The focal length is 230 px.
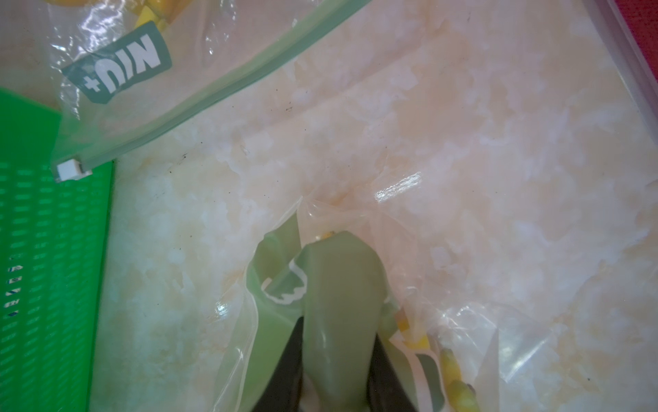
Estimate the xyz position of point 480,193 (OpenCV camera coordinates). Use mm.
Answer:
(115, -5, 174)

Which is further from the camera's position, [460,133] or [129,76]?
[460,133]

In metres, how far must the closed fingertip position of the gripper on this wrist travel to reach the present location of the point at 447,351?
0.14

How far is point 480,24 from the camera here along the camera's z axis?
171 mm

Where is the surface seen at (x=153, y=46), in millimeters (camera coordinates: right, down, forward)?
(-101, -83, 133)

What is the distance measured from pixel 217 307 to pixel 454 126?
0.800ft

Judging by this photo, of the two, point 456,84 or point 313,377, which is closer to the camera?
point 313,377

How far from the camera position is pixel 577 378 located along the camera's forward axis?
169 millimetres

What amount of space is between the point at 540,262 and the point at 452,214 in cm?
7.1

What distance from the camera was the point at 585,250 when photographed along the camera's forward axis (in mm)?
166

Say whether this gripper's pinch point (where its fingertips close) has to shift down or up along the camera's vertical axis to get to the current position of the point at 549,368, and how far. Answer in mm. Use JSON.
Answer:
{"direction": "down", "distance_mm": 66}

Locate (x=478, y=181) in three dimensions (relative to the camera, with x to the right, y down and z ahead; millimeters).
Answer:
(113, -14, 174)

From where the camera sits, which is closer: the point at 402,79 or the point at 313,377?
the point at 313,377

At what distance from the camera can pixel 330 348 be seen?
65 millimetres

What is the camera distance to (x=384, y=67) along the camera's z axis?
181 millimetres

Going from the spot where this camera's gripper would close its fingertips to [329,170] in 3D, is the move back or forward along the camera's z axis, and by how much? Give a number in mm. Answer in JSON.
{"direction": "forward", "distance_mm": 95}

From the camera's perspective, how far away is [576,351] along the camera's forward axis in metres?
0.17

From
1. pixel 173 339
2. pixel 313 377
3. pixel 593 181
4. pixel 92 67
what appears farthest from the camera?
pixel 173 339

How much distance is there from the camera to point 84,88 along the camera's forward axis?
0.468ft

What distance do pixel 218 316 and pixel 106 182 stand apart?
0.492ft

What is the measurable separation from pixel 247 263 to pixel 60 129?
0.15 metres

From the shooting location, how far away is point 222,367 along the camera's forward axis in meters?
0.21

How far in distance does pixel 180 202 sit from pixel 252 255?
0.267 ft

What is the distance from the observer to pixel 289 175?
0.639ft

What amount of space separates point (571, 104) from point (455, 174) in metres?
0.09

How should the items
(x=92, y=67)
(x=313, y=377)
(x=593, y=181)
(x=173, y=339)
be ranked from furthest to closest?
1. (x=173, y=339)
2. (x=593, y=181)
3. (x=92, y=67)
4. (x=313, y=377)

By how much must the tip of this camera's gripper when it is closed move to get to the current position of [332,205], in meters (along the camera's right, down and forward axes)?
(0.003, -0.047, 0.095)
